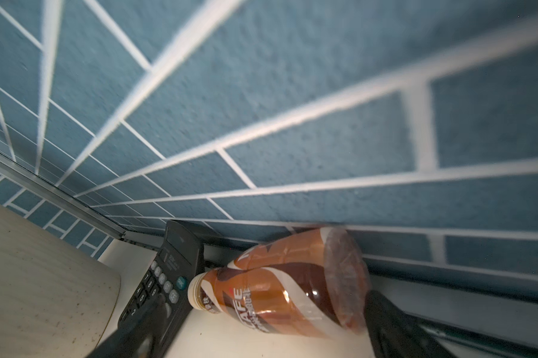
Suppose the calculator near [177, 263] gets packed so it sits right over the brown bottle near [294, 286]. In the photo, does the calculator near [177, 263] move left or right? Right
Suppose a tracker confused the two and placed the calculator near [177, 263] at the brown bottle near [294, 286]'s location. In the image, is its error toward the right or left? Right
